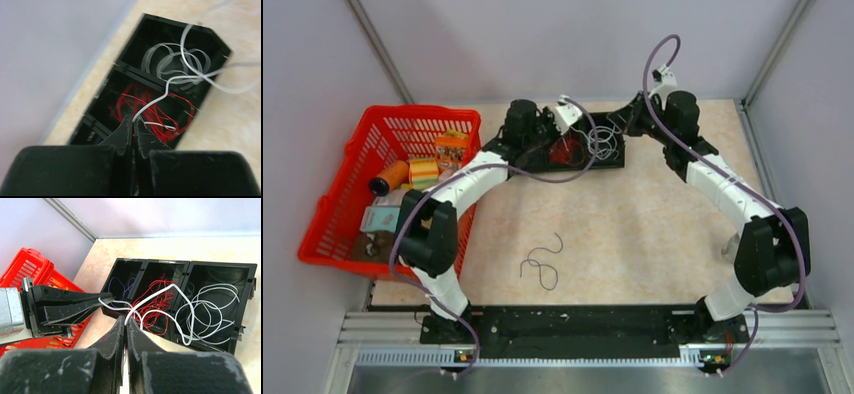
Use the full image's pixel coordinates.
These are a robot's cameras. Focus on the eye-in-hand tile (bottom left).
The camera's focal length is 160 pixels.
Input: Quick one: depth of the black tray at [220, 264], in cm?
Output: 31.2 centimeters, roughly.
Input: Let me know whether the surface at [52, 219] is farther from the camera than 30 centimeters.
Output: Yes
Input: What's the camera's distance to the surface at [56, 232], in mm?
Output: Looks like 713 millimeters.
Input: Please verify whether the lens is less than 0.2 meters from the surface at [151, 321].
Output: No
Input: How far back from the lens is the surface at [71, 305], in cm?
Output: Roughly 22.7 centimeters from the viewpoint.
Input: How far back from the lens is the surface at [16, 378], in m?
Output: 0.030 meters or so.
